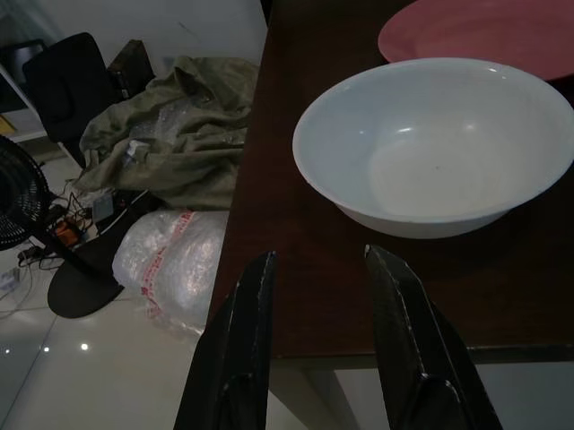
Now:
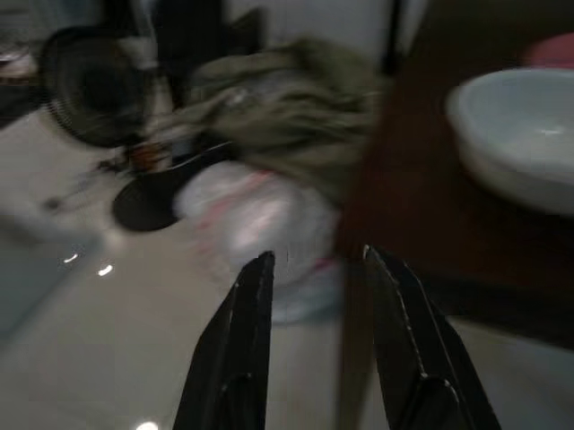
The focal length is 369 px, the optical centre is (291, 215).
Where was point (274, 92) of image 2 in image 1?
[169, 129]
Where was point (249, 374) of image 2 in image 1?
on the gripper
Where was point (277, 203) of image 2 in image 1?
[210, 243]
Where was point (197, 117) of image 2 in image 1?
[96, 183]
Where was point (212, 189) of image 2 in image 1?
[141, 249]
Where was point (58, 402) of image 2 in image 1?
out of view
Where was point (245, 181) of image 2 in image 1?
[173, 228]
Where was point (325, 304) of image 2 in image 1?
hidden
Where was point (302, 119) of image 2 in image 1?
[204, 150]
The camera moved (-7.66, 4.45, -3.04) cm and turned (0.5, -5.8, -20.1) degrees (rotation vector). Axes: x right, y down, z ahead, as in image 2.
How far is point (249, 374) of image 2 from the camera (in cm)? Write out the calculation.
Same point in image 1: it moves with the camera, so can't triangulate
Depth by eye ≈ 6.8 cm
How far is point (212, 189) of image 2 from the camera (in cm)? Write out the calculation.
Same point in image 1: (141, 249)
Lens distortion: small
Without the rotation = (141, 249) rotated by (-0.5, 5.8, 20.1) degrees = (179, 206)
Parallax in x = 179 - 212 = -33 px
Pixels from centre = 179 - 291 = -112 px
Depth = (focal length · move right - pixels from centre · move ahead) / parallax = (369 · (-7.66) - (-112) · (-3.04)) / (-33) = (-2826.54 - 340.48) / (-33) = -3167.02 / (-33) = 96.0 cm
